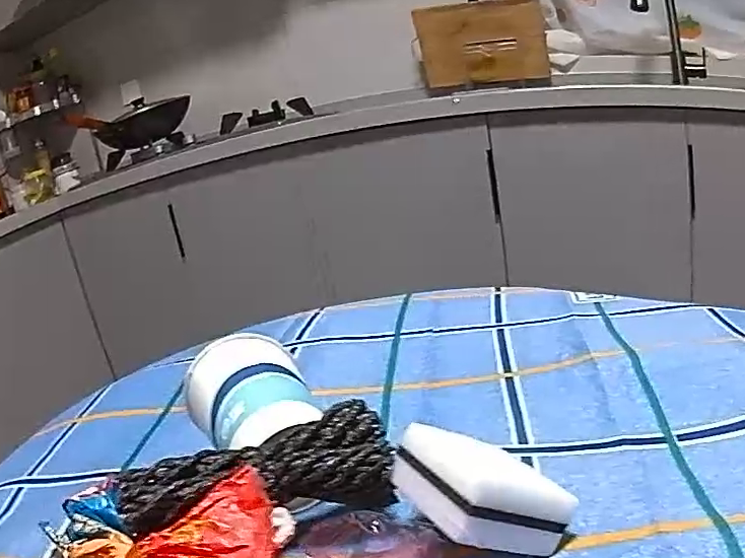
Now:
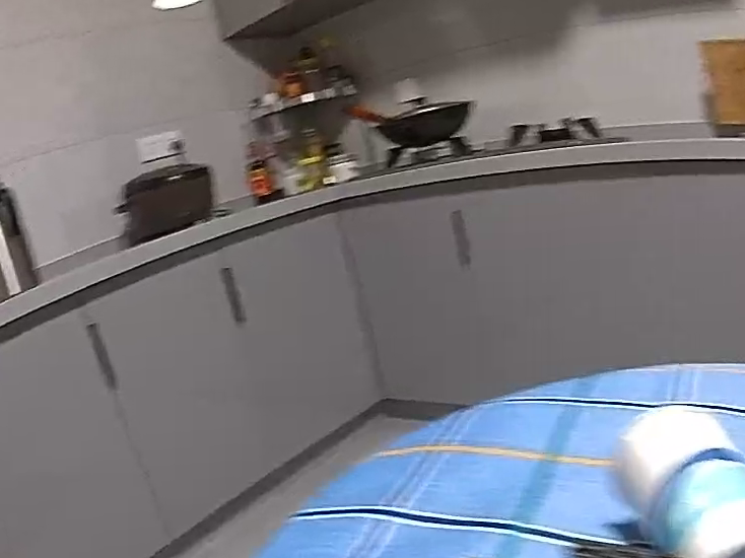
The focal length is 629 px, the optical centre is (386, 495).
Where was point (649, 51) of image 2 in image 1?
[364, 26]
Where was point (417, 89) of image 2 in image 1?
[140, 90]
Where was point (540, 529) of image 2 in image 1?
hidden
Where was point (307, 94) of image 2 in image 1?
[34, 107]
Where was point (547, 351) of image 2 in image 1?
hidden
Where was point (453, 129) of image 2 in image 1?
[171, 125]
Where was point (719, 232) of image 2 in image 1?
[422, 189]
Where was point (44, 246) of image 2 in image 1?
out of view
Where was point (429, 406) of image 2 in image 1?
hidden
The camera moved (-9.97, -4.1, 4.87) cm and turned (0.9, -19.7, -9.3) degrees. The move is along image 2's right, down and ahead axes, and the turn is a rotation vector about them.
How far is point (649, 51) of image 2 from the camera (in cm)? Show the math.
In image 1: (364, 26)
Lens distortion: too large to triangulate
Estimated depth ≈ 137.2 cm
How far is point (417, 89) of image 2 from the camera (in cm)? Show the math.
In image 1: (140, 90)
Lens distortion: too large to triangulate
Estimated depth ≈ 188.5 cm
